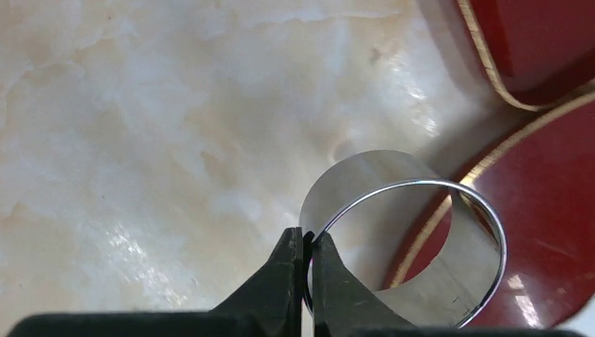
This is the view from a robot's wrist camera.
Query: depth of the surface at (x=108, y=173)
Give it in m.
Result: I'd estimate 0.190 m.
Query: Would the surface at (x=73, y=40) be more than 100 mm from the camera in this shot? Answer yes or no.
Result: yes
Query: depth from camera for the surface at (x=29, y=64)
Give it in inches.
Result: 6.9 in from the camera.
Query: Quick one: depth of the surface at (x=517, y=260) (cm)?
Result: Approximately 23.3 cm.
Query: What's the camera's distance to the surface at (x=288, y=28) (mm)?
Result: Around 187 mm.
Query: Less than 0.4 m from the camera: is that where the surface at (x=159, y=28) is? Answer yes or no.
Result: yes
